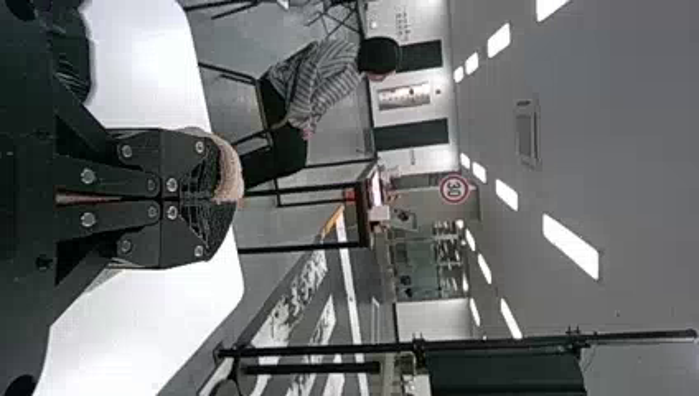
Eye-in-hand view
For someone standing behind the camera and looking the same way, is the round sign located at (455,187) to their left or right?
Right.
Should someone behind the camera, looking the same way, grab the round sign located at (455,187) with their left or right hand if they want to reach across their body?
Left.
